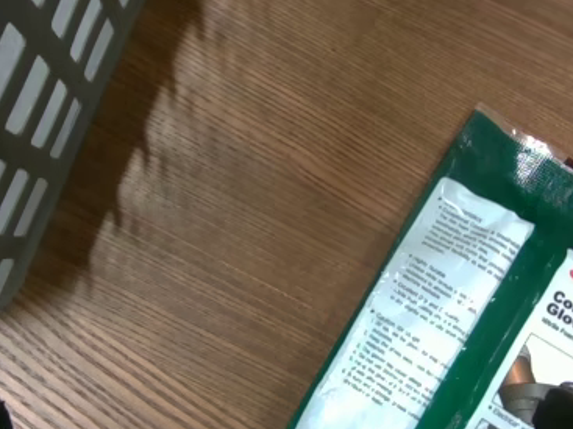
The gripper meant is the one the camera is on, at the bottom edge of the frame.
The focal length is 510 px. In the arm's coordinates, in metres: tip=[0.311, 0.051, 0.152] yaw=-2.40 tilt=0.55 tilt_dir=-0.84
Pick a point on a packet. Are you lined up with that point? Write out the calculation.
Packet: pixel (522, 295)
Where the gripper would land: (272, 336)
Gap right in the image ≈ 0.122 m
Gap up in the image ≈ 0.022 m
Image right, in the arm's axes = (cos(yaw), sin(yaw)) = (cos(-2.40), sin(-2.40)) = (-0.737, -0.675)
Image up, in the arm's axes = (-sin(yaw), cos(yaw)) = (0.675, -0.737)
Move = gap right · image right + gap up · image up = 0.122 · (-0.737, -0.675) + 0.022 · (0.675, -0.737) = (-0.075, -0.099) m
Target = tip + move = (0.311, 0.051) + (-0.075, -0.099) = (0.236, -0.048) m
Distance to move = √((-0.075)² + (-0.099)²) = 0.124 m
Lined up (within 0.02 m)? 0.124 ≥ 0.02, so no
